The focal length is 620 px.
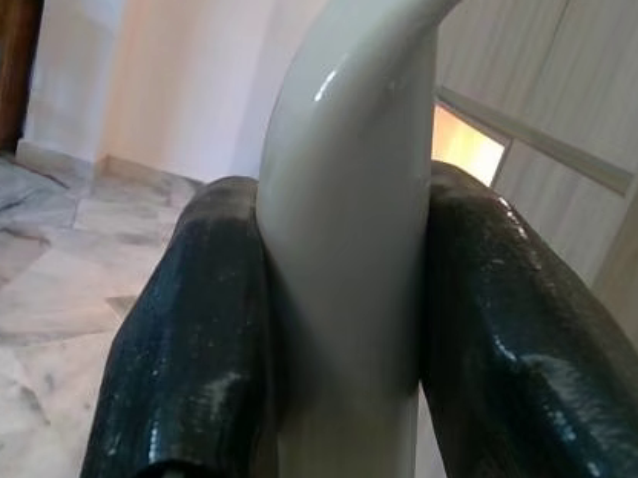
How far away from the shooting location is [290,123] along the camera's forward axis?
0.222 ft

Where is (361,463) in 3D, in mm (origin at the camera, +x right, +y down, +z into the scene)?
(5, 29, 83)

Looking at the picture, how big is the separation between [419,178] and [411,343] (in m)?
0.021

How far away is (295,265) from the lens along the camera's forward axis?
0.227ft

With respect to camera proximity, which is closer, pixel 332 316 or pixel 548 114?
pixel 332 316

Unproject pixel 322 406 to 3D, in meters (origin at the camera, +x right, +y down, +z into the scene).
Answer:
(0.000, 0.021, 0.078)

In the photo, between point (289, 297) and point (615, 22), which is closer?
point (289, 297)

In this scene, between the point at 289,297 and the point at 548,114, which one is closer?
the point at 289,297

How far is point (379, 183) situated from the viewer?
6.6cm

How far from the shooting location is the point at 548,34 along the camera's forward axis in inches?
37.43

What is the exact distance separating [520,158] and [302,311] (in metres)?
0.958

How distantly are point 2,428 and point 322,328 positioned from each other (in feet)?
3.907

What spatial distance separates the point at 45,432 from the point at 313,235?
119.2 cm

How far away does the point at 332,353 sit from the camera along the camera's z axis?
74mm

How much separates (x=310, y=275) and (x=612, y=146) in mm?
748

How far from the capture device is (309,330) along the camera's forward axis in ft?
0.236

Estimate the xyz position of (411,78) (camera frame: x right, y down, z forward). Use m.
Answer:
(0.010, -0.017, 0.067)

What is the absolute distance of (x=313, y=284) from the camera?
0.070m

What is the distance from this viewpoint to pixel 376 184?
0.066 metres

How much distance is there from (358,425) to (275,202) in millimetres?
31

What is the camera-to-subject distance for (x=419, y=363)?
8.0 cm
